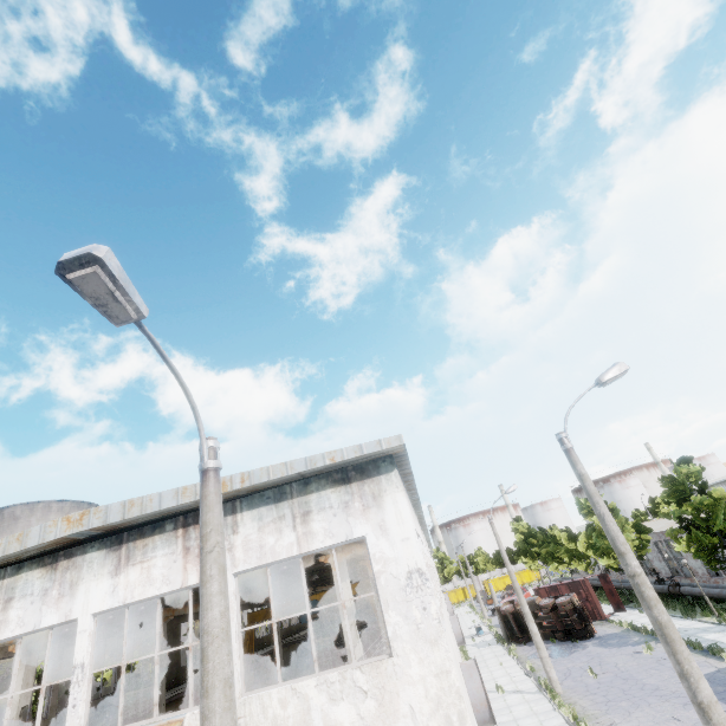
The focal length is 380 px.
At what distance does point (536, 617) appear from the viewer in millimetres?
32013

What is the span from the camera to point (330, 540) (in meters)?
10.1

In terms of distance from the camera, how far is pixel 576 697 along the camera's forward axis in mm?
18813

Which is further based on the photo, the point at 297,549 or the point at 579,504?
the point at 579,504

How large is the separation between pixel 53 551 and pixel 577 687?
25058 mm

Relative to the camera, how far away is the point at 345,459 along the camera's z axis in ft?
34.3

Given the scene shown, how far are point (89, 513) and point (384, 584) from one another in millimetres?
8760

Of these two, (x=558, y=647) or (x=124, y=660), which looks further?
(x=558, y=647)

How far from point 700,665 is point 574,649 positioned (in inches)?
385

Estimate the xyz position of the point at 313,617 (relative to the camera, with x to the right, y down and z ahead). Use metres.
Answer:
(-3.49, 18.12, 26.58)

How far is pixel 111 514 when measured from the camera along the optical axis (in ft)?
35.5

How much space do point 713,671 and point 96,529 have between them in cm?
2651

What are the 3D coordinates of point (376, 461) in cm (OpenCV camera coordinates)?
(38, 291, 1089)

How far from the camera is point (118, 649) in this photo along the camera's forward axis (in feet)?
69.7

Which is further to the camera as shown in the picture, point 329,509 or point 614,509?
point 614,509

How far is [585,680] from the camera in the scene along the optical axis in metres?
20.5

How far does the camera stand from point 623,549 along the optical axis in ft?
27.2

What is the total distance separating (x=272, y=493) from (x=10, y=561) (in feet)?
27.5

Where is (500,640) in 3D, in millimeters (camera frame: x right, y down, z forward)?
(12566, 25584, 34684)

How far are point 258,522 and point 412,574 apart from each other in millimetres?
4424

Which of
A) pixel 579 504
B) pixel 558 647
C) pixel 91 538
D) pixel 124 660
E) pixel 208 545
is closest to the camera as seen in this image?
pixel 208 545

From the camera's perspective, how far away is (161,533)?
1096cm

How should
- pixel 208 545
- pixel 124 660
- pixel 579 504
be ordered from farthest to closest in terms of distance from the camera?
pixel 579 504
pixel 124 660
pixel 208 545
